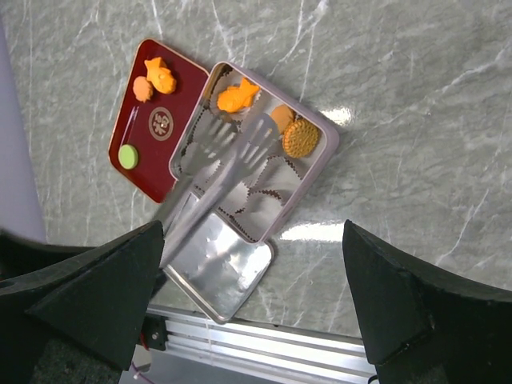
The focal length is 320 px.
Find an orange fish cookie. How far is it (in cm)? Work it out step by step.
Location: (237, 98)
Edge pixels: (232, 86), (243, 106)
Size in pixels = sqrt((243 - 232)**2 + (106 - 86)**2) = 23 px
Physical size ~ 3.2 cm
Depth = focal length * physical size / size in pixels = 320 * 3.2 / 23 = 44.5 cm
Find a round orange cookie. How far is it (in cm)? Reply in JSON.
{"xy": [301, 134], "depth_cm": 38.3}
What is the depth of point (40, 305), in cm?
6.8
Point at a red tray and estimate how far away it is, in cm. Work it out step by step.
Location: (155, 144)
Edge pixels: (134, 184), (176, 52)
Size in pixels = sqrt((176 - 134)**2 + (184 - 52)**2) = 139 px
Physical size ~ 24.0 cm
Depth = focal length * physical size / size in pixels = 320 * 24.0 / 139 = 55.3 cm
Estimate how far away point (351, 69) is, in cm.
37.9
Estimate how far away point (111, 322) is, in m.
0.10
